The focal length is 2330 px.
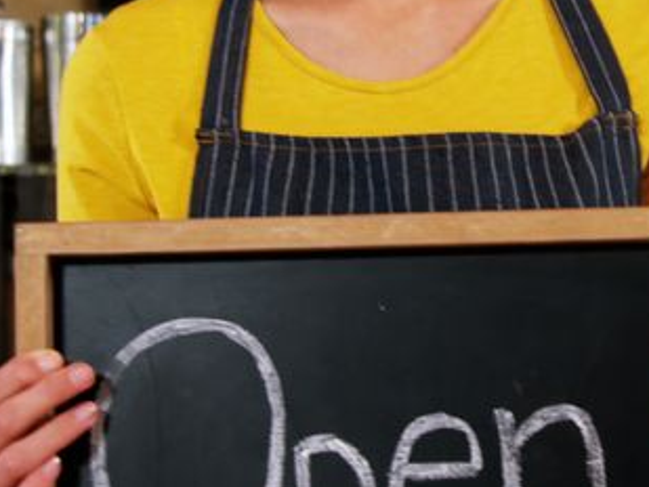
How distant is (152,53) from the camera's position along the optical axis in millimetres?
1748

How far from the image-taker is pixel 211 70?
1.72 metres

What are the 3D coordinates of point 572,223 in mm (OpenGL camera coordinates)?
(145, 12, -1364)

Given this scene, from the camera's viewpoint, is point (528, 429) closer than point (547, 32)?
Yes

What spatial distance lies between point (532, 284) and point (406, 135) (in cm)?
35

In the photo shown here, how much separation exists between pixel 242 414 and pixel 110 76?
0.42 metres

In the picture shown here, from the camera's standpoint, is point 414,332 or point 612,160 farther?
point 612,160

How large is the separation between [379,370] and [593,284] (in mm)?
137

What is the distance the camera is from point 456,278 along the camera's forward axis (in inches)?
55.5

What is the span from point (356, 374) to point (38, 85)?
214 cm

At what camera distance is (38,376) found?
1390 millimetres

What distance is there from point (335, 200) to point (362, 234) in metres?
0.31

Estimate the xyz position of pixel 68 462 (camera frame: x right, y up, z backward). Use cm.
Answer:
(-15, -13, -140)

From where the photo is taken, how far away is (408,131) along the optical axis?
5.65ft

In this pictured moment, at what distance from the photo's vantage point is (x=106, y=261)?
4.62 ft

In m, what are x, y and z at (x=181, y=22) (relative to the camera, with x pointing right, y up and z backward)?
(-0.11, 0.17, -1.76)

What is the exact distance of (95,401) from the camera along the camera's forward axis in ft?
4.62

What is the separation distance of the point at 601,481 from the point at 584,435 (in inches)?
1.1

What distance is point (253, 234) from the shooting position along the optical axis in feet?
4.56

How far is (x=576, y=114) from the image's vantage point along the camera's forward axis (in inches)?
68.4

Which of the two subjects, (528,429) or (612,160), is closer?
(528,429)
